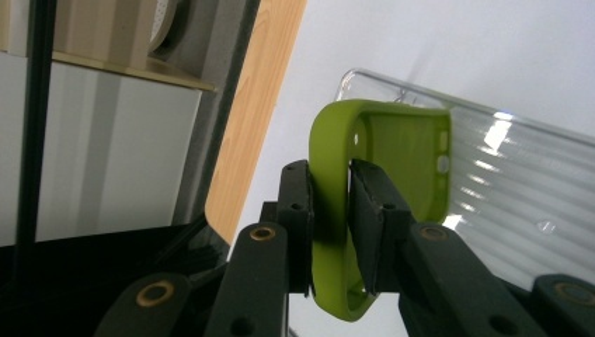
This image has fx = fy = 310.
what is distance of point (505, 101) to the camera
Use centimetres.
19.6 centimeters

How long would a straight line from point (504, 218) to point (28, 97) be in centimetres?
97.3 centimeters

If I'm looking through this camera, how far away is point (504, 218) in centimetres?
19.6 centimeters

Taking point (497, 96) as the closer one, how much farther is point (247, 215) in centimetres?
15.7 centimeters

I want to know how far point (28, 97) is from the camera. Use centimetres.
73.1 centimeters

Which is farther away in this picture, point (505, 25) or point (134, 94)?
point (134, 94)

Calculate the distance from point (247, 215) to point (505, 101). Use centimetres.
27.0 centimeters

